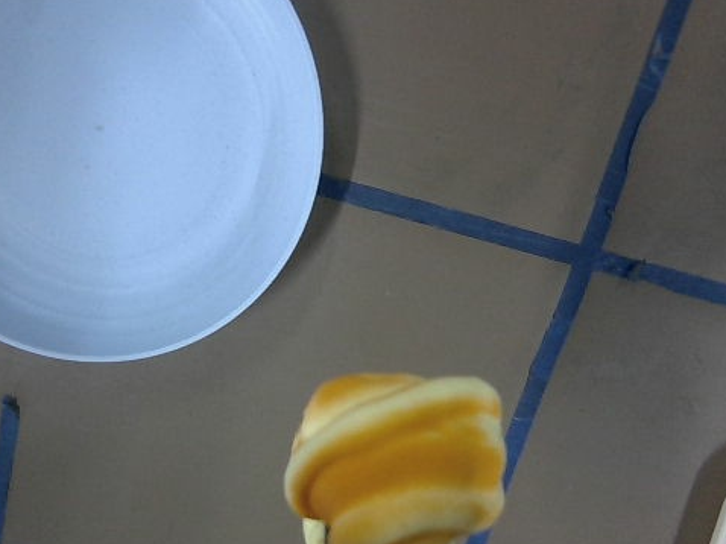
From the look of it, the spot at (699,166) is 32.0 cm from the camera.
The camera sees the spot at (679,298) at a depth of 33.5 cm.
The spot at (251,56) has a depth from the camera of 30.5 cm.
From the look of it, the spot at (413,415) is 13.2 cm from the camera.
The distance between the lens and the spot at (296,122) is 30.2 cm.
